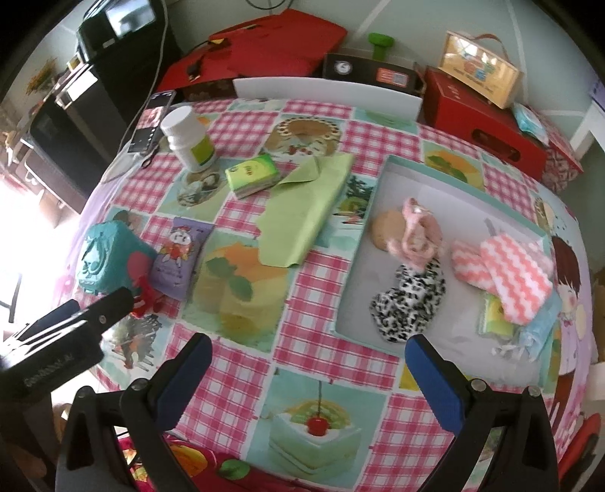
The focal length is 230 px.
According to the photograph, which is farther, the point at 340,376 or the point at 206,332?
the point at 206,332

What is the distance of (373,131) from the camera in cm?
31.6

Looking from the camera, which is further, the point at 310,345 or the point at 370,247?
the point at 370,247

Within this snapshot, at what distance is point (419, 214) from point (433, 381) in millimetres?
146

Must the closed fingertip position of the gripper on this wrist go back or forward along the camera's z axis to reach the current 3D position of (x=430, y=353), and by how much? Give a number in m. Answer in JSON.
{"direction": "back", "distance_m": 0.043}

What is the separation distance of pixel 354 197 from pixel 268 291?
0.152 meters

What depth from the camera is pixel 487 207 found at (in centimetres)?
24.7

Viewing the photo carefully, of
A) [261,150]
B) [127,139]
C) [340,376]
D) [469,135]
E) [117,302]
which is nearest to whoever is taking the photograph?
[117,302]

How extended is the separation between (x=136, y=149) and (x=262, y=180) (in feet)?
1.123

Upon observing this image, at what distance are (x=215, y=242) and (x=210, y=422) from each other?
0.204 meters

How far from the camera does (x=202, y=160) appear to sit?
0.291 meters

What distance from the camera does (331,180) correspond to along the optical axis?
0.278 metres

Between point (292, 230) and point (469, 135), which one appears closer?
point (292, 230)

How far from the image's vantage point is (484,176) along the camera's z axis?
0.917 ft

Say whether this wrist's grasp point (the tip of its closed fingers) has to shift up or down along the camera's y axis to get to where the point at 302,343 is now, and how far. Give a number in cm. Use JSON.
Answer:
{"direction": "down", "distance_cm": 3.7}

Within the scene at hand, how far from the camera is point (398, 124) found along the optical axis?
0.321 m

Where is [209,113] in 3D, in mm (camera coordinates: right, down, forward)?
(-198, -312, 368)

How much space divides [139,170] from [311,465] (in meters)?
0.521

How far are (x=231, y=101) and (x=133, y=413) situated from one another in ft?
1.703

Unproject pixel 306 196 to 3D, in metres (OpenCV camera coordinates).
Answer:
(0.000, -0.085, 0.275)

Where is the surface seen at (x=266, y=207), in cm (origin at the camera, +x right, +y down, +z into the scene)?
(-4.9, -7.1, 27.3)

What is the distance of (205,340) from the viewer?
0.099 metres

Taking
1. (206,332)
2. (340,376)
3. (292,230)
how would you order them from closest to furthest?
(340,376)
(206,332)
(292,230)

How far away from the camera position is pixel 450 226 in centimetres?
24.9

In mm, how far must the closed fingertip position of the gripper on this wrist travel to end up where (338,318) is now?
91

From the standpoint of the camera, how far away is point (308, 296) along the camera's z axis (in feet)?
0.760

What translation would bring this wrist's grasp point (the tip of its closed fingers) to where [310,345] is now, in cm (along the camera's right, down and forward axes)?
(0.2, 3.9, 8.7)
